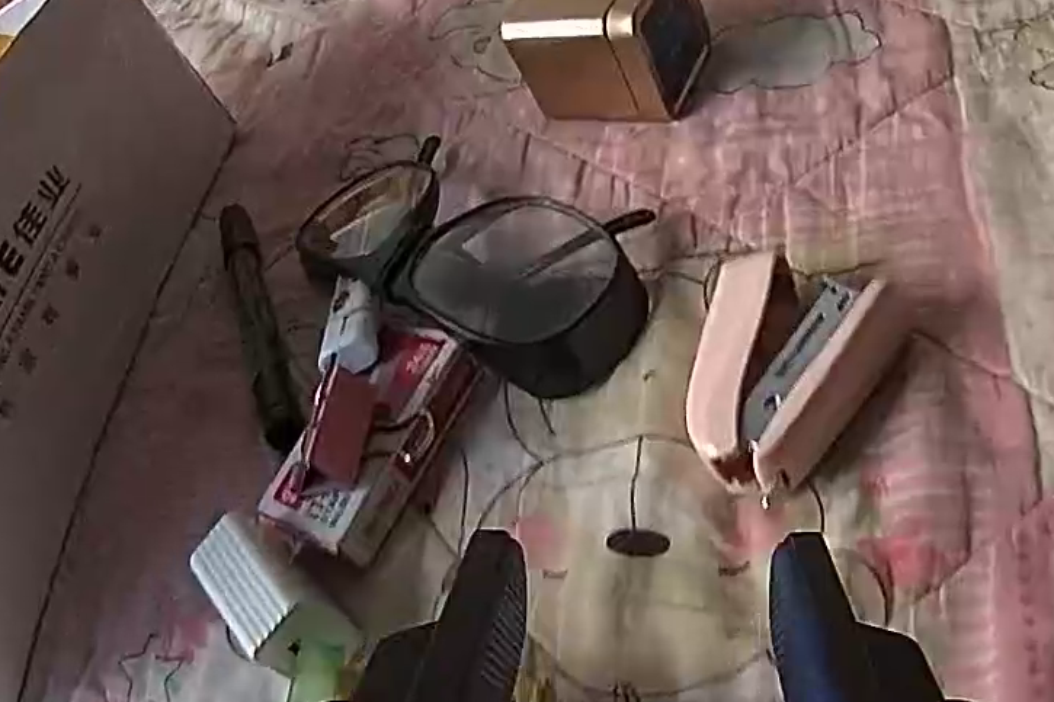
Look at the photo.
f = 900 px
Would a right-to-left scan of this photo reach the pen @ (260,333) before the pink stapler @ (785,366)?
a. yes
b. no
b
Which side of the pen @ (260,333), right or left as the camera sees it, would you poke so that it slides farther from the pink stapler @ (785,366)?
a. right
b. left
a
